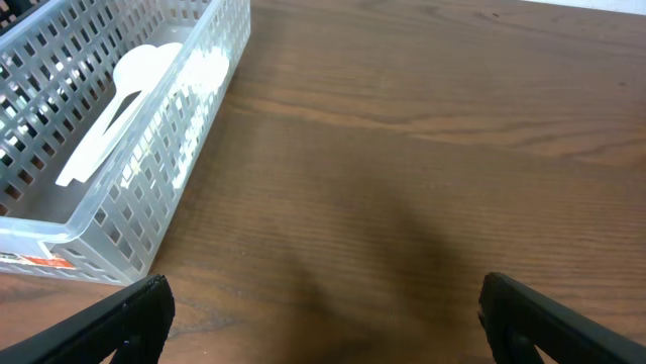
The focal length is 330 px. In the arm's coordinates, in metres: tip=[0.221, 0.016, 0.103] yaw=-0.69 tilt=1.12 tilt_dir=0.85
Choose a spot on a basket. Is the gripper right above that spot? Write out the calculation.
Basket: at (192, 120)
Where the gripper would land: below the picture
Offset right in the picture ≈ -0.090 m
Offset up in the picture ≈ 0.148 m
Picture right, in the arm's axes = (cos(yaw), sin(yaw)) = (cos(-0.69), sin(-0.69)) = (0.771, -0.637)
Picture up, in the arm's axes = (-sin(yaw), cos(yaw)) = (0.637, 0.771)
Move = offset right × picture right + offset up × picture up = -0.090 × (0.771, -0.637) + 0.148 × (0.637, 0.771) = (0.025, 0.171) m
New position = tip + move = (0.221, 0.016) + (0.025, 0.171) = (0.246, 0.187) m
Length of the move = √(0.025² + 0.171²) = 0.173 m
Lined up (within 0.02 m)? 0.173 ≥ 0.02, so no
